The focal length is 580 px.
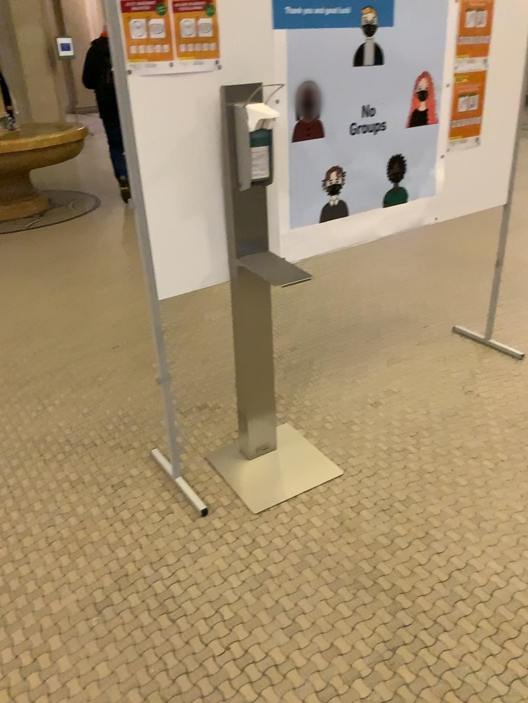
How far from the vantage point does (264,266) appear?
1987 millimetres

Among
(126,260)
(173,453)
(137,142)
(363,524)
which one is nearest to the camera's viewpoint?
(137,142)

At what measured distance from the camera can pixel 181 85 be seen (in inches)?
65.6

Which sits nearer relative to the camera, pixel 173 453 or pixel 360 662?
pixel 360 662

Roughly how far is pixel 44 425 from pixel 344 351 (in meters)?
1.52

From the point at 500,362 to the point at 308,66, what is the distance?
175 cm

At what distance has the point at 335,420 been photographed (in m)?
2.52

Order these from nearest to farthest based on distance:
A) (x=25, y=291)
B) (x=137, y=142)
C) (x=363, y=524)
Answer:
(x=137, y=142)
(x=363, y=524)
(x=25, y=291)

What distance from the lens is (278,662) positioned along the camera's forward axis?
153 centimetres

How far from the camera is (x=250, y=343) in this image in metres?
2.10

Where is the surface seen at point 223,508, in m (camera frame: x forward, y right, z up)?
(2.06, -0.14, -0.58)

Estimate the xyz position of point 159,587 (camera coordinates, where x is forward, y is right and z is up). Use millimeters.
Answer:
(1759, -312, -736)

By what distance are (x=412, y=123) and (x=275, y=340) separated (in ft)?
4.59

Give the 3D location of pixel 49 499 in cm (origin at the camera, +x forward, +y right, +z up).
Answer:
(213, -78, -57)

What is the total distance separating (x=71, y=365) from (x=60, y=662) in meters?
1.76

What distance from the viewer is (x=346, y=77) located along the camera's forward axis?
1996 millimetres

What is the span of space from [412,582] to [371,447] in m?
0.68

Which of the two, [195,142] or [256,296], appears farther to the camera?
[256,296]

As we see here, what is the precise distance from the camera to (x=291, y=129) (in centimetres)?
194

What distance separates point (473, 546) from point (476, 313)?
191 centimetres

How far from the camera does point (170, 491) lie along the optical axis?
215 centimetres

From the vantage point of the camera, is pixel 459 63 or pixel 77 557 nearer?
pixel 77 557

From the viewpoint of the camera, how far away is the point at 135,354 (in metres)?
3.16
